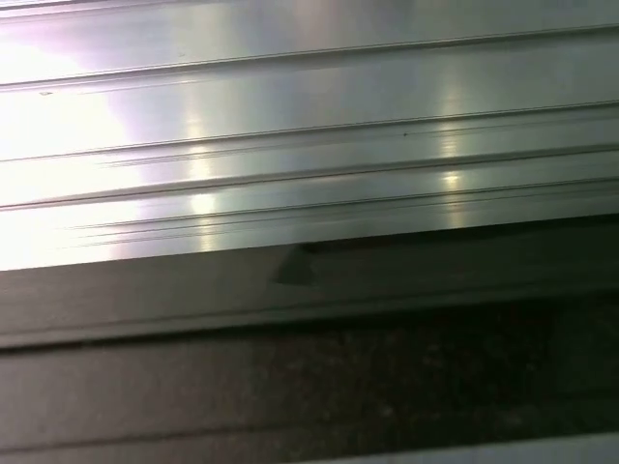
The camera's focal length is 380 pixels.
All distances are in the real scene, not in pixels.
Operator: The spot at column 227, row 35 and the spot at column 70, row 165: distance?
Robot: About 112mm.
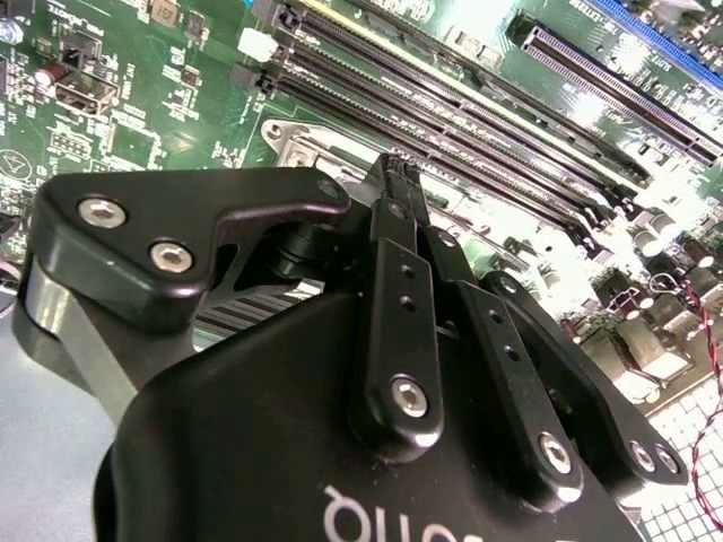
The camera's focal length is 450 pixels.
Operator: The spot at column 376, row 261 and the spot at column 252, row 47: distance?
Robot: About 78mm.
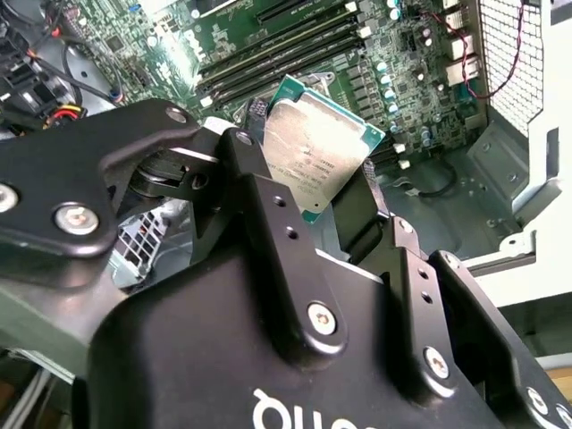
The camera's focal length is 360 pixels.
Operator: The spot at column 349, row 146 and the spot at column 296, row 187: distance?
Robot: About 29mm.
